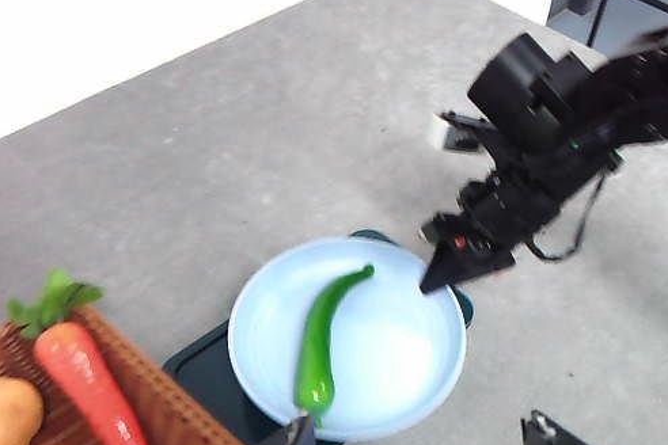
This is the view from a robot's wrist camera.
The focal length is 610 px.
> Looking at a see-through print of this image from the printed side, is the tan potato to the left or right of the glossy green pepper at x=317, y=390?
Left
> Which way should the tan potato be pushed to move it toward the middle of the photo, left or right?
Right
> Which of the gripper's sides, right or left, faces away from the glossy green pepper at x=317, y=390 from the wrist camera's view?
Right
